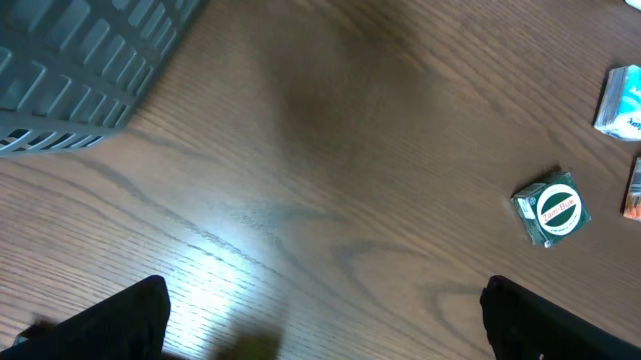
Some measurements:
Is the width of the green packet at (548, 203) smaller than 3 cm?
A. No
B. Yes
A. No

Down or up in the picture: which way must the green packet at (548, 203) go to end up at the teal packet at (617, 123)?
A. up
B. down
A. up

which way must the green packet at (548, 203) travel sideways to end up centred in the photo?
A. right
B. left
B. left

In which direction, left or right, would the teal packet at (617, 123) need to slide to be horizontally centred in this wrist-camera image?
A. right
B. left
B. left

